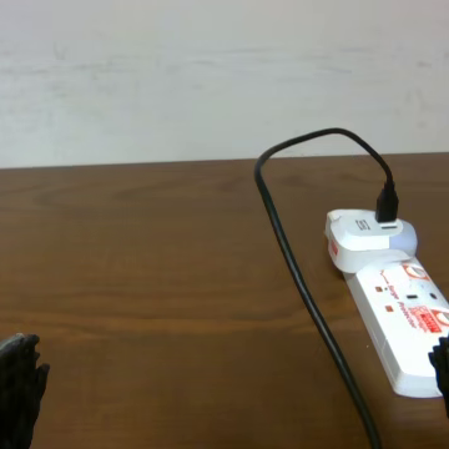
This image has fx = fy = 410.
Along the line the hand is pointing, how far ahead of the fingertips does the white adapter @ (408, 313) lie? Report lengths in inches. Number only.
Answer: 6.8
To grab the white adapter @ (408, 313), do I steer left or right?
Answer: right
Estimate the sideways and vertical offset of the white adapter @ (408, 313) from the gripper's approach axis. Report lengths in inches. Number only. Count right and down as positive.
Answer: 5.2, 4.5
